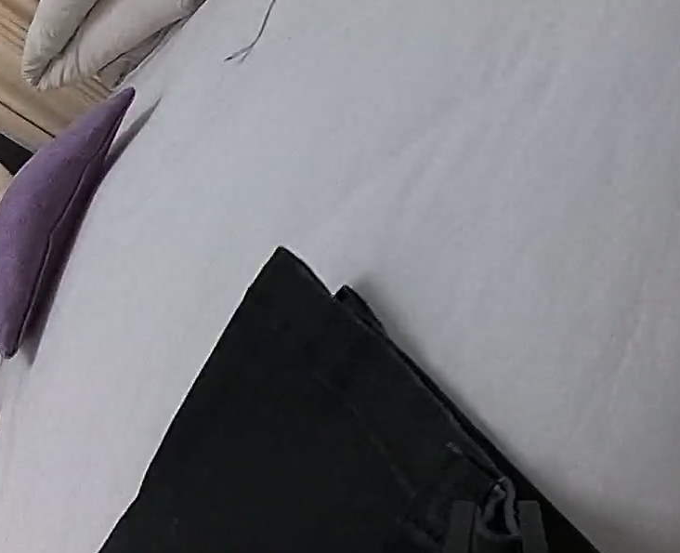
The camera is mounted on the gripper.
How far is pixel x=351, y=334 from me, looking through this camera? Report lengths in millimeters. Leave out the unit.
205
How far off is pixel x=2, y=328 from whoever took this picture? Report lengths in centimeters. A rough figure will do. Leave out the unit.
73
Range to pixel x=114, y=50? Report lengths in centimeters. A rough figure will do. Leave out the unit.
167
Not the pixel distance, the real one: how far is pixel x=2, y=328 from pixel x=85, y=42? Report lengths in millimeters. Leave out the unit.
1337
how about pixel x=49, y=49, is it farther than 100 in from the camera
No
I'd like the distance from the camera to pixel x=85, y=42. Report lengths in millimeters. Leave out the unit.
1687
